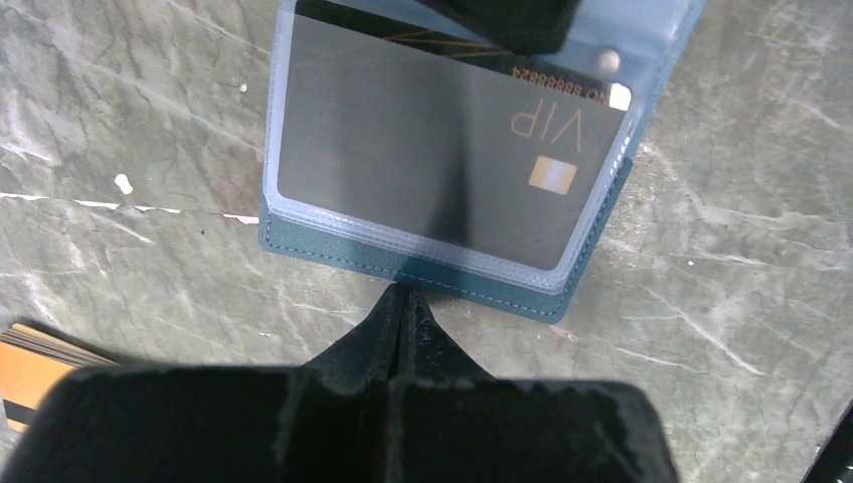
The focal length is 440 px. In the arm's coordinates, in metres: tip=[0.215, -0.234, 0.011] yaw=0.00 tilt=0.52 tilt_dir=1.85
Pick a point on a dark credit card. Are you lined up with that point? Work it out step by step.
Dark credit card: pixel (449, 136)
Spot straight below the gripper: (409, 290)
Offset right in the image ≈ 0.014 m
Offset up in the image ≈ 0.055 m
Image right, in the arm's axes = (cos(yaw), sin(yaw)) = (cos(0.00), sin(0.00)) = (1.000, 0.000)
Image up, in the arm's axes = (-sin(yaw), cos(yaw)) = (0.000, 1.000)
Move = offset right × image right + offset up × image up = 0.014 × (1.000, 0.000) + 0.055 × (0.000, 1.000) = (0.014, 0.055) m
Goal = tip + move = (0.215, -0.234) + (0.014, 0.055) = (0.229, -0.179) m
Length of the move = √(0.014² + 0.055²) = 0.057 m
Lined up (within 0.02 m)? 0.057 ≥ 0.02, so no
